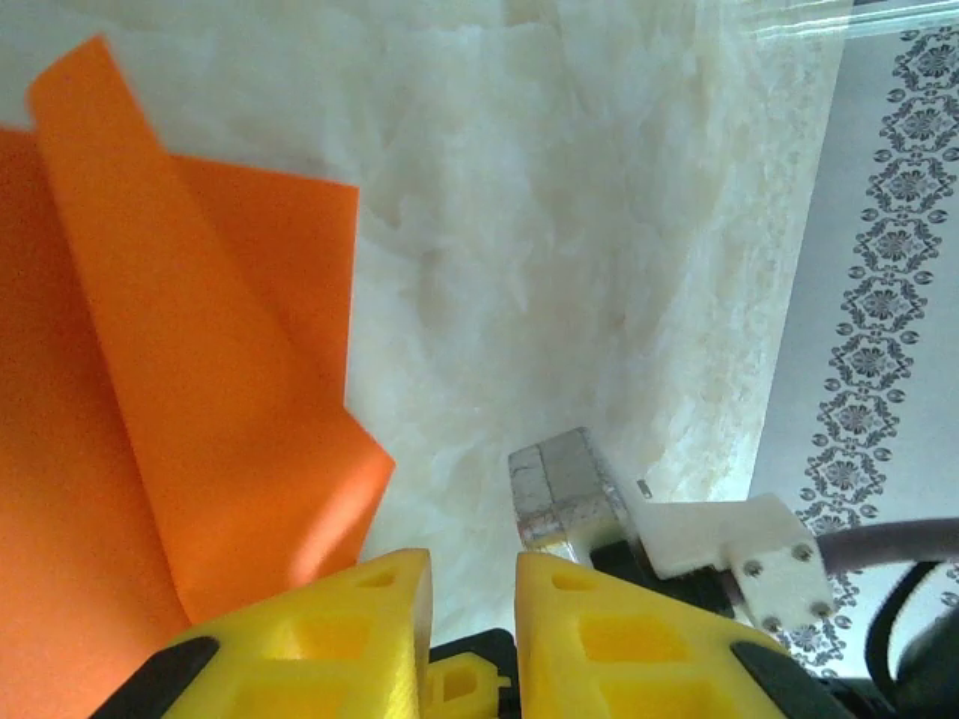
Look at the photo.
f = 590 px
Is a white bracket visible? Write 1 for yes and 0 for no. 1
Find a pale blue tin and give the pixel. No pale blue tin in this image
